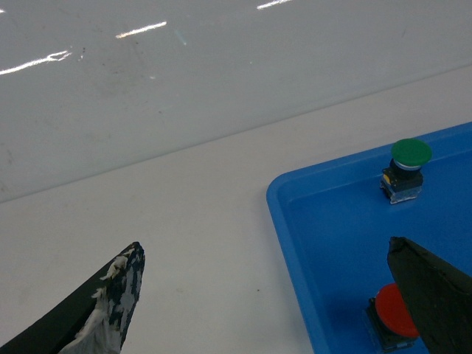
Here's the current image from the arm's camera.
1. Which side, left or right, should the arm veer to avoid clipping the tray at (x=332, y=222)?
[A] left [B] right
A
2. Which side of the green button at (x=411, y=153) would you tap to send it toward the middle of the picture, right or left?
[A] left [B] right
B
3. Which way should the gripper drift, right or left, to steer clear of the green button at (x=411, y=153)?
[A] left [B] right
A
